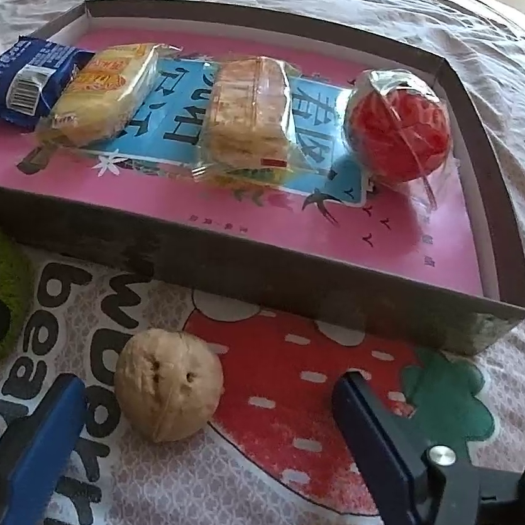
Prompt: The box at column 278, row 270 from the red wrapped ball at column 398, row 132, distance?
Response: 77 mm

Prompt: Depth-wise, which is further back, the box at column 278, row 270 or the walnut at column 168, row 383?
Response: the box

Prompt: How wide does the walnut at column 168, row 383 measure?
Response: 32 mm

Prompt: Please tell me the depth of the red wrapped ball at column 398, row 132 as seen from the camera.
Response: 133 mm

